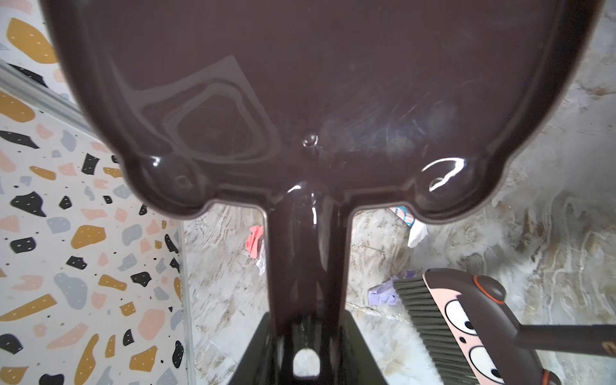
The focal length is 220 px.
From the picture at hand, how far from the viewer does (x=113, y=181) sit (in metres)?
0.513

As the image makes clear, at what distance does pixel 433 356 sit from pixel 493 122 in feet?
1.120

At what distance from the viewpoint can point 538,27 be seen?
6.4 cm

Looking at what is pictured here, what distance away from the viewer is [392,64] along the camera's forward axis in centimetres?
6.8

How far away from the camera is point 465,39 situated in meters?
0.065

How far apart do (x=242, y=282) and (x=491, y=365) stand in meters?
0.401

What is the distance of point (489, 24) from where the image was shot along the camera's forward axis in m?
0.064

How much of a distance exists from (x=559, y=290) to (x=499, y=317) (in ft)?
0.525

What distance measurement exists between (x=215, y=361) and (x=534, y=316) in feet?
1.704

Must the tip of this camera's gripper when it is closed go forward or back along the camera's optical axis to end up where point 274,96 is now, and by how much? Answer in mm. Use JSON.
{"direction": "back", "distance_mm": 23}

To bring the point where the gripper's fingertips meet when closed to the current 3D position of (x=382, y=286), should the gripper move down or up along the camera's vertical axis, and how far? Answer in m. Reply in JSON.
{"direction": "down", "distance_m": 0.078}

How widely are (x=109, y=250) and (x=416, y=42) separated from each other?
59.8 cm

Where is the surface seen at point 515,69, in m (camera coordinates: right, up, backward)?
(0.066, 0.039, -0.067)

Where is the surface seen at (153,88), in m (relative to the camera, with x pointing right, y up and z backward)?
(-0.050, 0.035, -0.071)

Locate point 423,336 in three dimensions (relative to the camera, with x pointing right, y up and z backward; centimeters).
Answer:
(16.9, -17.6, -30.6)

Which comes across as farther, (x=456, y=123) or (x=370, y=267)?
(x=370, y=267)

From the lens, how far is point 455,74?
0.224 feet

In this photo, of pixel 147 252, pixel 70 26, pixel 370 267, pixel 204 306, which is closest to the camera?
pixel 70 26

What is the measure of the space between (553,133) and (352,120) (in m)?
0.480

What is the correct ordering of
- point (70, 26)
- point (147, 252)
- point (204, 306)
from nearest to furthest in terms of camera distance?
point (70, 26), point (204, 306), point (147, 252)

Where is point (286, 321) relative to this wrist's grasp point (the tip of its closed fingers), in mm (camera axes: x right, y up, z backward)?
(-6, 11, 16)

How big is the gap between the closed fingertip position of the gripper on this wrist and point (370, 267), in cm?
31.1

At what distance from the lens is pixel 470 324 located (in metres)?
0.240

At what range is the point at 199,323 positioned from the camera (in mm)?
457

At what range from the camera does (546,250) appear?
0.305m

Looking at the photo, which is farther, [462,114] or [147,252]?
[147,252]

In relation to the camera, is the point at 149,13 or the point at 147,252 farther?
the point at 147,252
